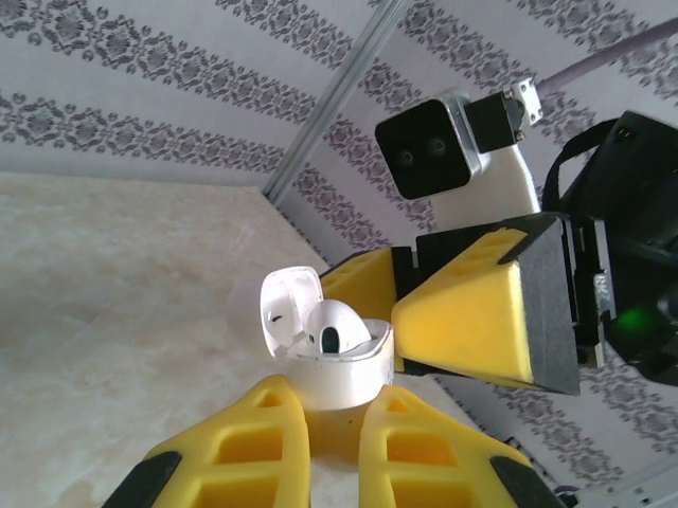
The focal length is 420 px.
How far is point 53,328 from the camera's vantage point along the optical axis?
41.6cm

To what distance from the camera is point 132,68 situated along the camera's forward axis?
22.59 inches

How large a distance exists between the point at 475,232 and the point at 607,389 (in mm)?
689

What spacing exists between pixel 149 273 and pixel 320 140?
0.530m

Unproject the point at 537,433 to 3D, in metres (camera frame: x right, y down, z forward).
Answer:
(0.377, 0.322, 0.756)

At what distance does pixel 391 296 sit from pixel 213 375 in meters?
0.362

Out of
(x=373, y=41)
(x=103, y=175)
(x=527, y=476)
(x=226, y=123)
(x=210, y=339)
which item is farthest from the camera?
(x=373, y=41)

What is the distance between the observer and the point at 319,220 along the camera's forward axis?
964 millimetres

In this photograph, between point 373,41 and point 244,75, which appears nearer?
point 244,75

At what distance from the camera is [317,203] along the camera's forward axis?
964 millimetres

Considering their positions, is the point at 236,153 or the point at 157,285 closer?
the point at 157,285

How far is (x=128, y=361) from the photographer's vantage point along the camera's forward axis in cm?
43.9

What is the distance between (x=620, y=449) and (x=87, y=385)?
2.628 feet

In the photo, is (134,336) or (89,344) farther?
(134,336)

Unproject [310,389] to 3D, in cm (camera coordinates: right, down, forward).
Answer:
(-0.4, 2.6, 8.3)

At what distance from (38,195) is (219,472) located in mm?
616

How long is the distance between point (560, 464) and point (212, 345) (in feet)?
2.151

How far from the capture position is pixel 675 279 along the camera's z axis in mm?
221

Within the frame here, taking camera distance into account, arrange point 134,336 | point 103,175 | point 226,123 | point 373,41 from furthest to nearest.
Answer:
point 373,41 > point 226,123 > point 103,175 > point 134,336

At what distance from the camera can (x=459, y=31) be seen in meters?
0.765

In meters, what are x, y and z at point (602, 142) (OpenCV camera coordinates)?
(0.141, -0.060, 0.216)

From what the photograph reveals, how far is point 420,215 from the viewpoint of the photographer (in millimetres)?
839

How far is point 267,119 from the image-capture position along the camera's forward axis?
834 millimetres
